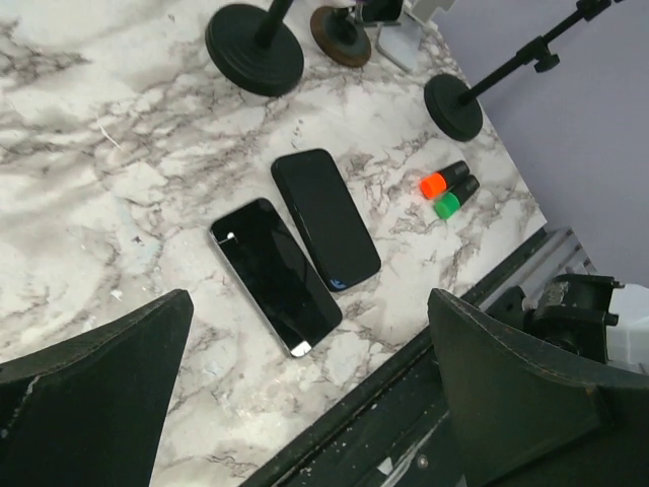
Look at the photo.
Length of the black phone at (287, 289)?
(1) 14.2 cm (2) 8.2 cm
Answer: 1
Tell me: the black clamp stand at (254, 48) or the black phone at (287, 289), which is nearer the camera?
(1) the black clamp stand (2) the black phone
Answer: 2
